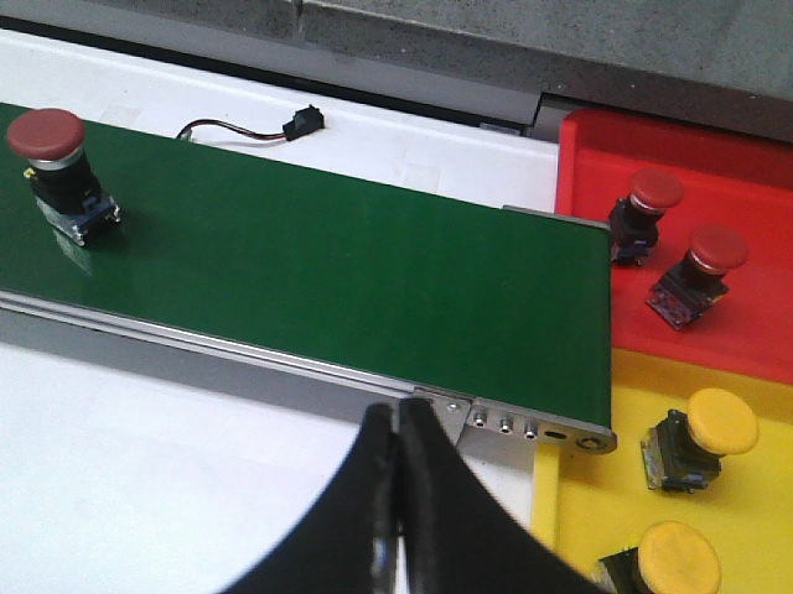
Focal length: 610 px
Prompt: Which way does the yellow button at [678, 562] slide in the picture if it's pulled toward the red button at [45, 135], left or right?
Response: left

Prompt: A list of the two items meant to run from right to left was accidentally written left to right. Which item heads that mistaken list, the red button at [45, 135] or the yellow button at [678, 562]?
Response: the red button

Prompt: If you rotated this photo by 180 degrees, would the red button at [45, 135] be the higher of the two, compared with the yellow button at [678, 562]?
Response: no

